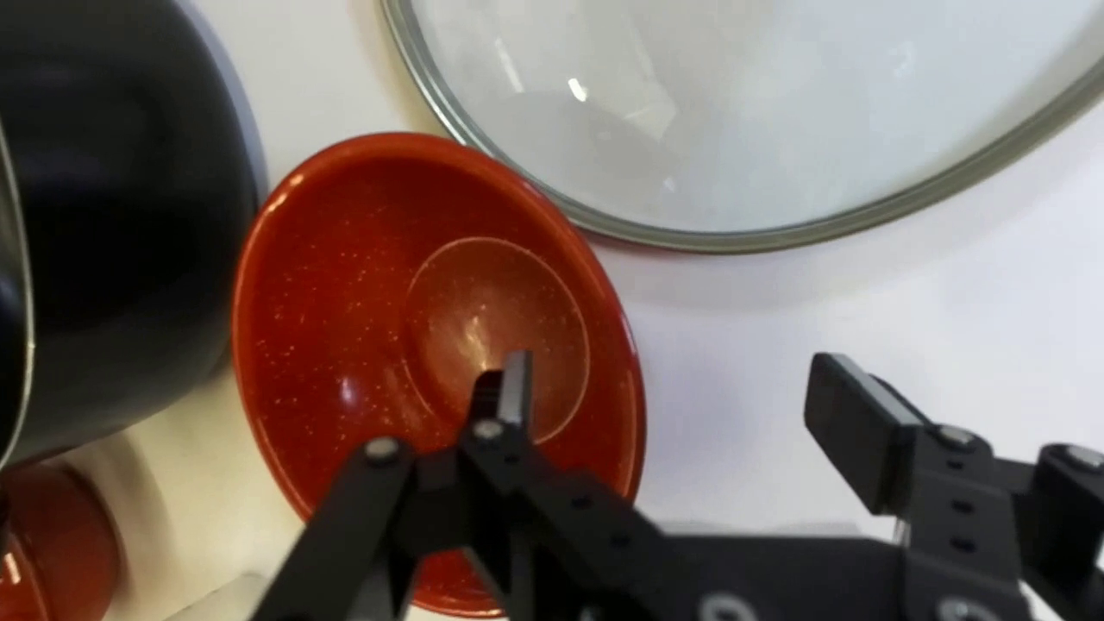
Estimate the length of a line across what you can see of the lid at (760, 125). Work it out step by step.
Actual size ≈ 18.5 cm
Edges: (445, 125), (1061, 125)
Size in pixels = 1061 − 445 = 616 px
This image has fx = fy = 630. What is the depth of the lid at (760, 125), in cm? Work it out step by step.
Distance from the camera = focal length × actual size ÷ size in pixels = 630 × 18.5 ÷ 616 = 18.9 cm
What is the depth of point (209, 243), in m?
0.268
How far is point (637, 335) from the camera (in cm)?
22.6
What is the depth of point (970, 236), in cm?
17.6
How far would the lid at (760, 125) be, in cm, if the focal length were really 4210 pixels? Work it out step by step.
Distance from the camera = focal length × actual size ÷ size in pixels = 4210 × 18.5 ÷ 616 = 126.4 cm
